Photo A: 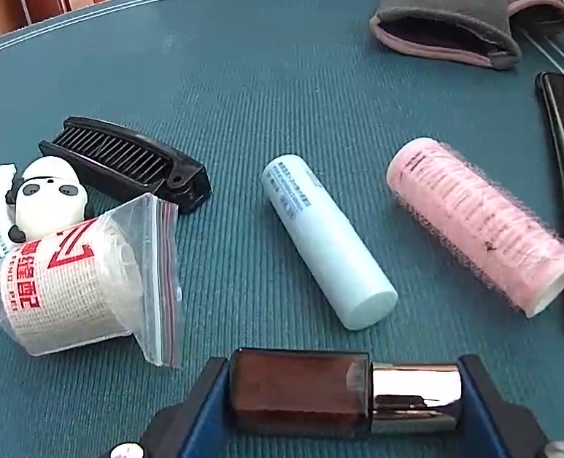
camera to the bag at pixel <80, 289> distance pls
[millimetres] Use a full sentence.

In camera coordinates, the bag at pixel <80, 289> has a depth of 116 millimeters.

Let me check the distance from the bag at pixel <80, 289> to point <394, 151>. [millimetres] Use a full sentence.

The straight-line distance between the bag at pixel <80, 289> and point <394, 151> is 133 millimeters.

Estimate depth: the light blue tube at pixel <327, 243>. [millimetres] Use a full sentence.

Relative to the camera, the light blue tube at pixel <327, 243> sits at a depth of 134 millimeters.

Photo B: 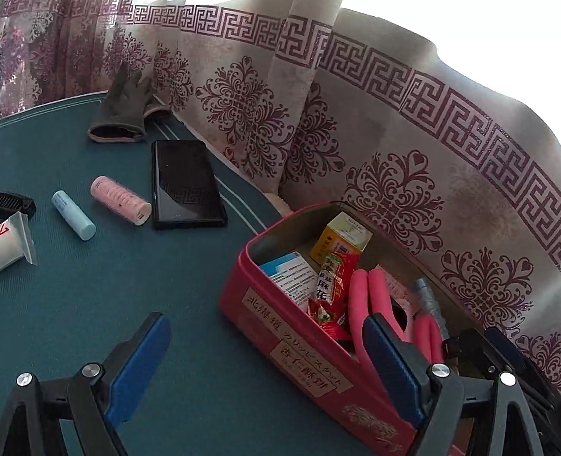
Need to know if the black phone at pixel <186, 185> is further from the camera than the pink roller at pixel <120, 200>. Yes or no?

yes

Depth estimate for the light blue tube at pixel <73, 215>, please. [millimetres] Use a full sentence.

The distance between the lens and the light blue tube at pixel <73, 215> is 189 millimeters.

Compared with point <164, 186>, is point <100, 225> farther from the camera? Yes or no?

no

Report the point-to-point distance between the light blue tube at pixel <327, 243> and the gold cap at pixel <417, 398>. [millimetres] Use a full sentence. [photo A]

A string stretched from the light blue tube at pixel <327, 243> to the gold cap at pixel <417, 398> would measure 54 millimeters.

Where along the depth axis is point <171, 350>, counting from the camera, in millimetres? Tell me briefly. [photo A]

The z-distance from the camera to point <171, 350> is 129 millimeters.

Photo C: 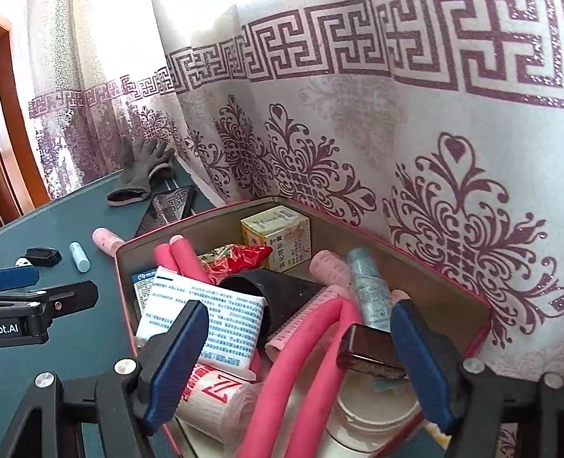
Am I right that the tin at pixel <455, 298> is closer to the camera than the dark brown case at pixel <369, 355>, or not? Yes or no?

no

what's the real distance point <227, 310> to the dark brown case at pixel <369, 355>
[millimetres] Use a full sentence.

Measured point to point, point <227, 310> and the dark brown case at pixel <369, 355> are 88 millimeters apart.

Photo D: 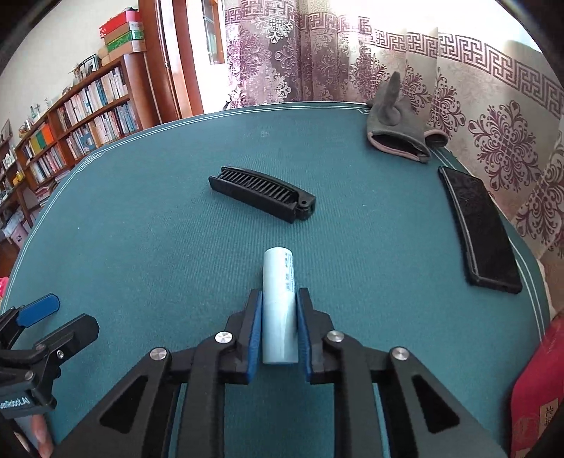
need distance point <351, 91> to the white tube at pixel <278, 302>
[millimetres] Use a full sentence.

The real-world distance between point <351, 91> and the white tube at pixel <278, 302> is approximately 500 millimeters.

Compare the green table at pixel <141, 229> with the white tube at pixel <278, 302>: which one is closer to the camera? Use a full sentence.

Comparing the green table at pixel <141, 229> with the white tube at pixel <278, 302>, the nearer to the camera is the white tube.

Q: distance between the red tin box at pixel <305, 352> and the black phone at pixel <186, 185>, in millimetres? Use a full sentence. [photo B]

The direct distance between the red tin box at pixel <305, 352> and the black phone at pixel <186, 185> works out to 219 millimeters.

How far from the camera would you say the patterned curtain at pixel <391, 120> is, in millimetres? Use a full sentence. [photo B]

The distance between the lens and the patterned curtain at pixel <391, 120> is 230 millimeters.

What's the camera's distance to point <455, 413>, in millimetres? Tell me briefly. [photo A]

Point <455, 413> sits 96 millimeters from the camera.

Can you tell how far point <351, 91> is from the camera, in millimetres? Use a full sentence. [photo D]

Relative to the camera, point <351, 91> sits at a depth of 389 millimeters.

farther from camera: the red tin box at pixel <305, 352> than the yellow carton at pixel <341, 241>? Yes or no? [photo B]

no

